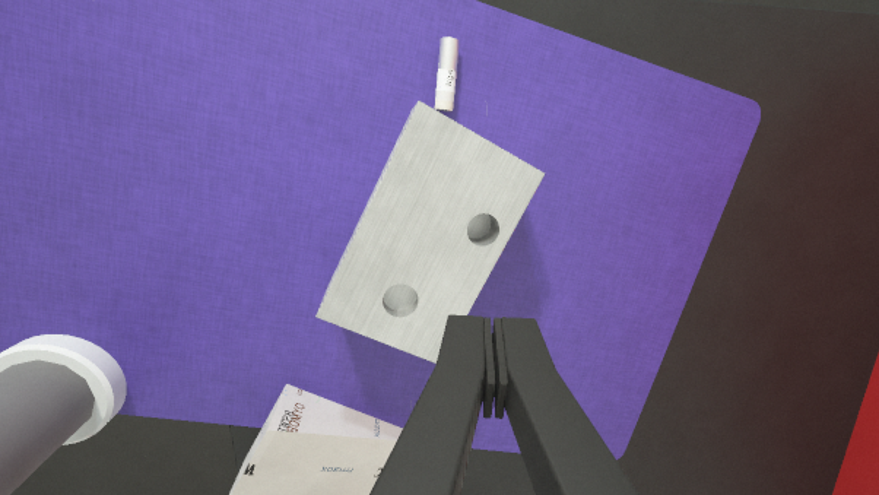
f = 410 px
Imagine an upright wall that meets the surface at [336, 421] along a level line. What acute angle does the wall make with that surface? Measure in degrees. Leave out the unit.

0

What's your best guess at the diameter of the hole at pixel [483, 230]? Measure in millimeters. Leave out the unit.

23

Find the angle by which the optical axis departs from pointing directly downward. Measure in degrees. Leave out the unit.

16

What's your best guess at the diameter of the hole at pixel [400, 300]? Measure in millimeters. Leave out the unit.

25

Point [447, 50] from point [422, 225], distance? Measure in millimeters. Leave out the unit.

134

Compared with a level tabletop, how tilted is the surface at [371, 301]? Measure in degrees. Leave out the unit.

0

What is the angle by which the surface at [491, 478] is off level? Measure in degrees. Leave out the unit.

0

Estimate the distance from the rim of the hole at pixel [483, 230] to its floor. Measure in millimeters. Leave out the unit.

24

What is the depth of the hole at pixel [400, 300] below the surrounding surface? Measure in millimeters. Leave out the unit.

12

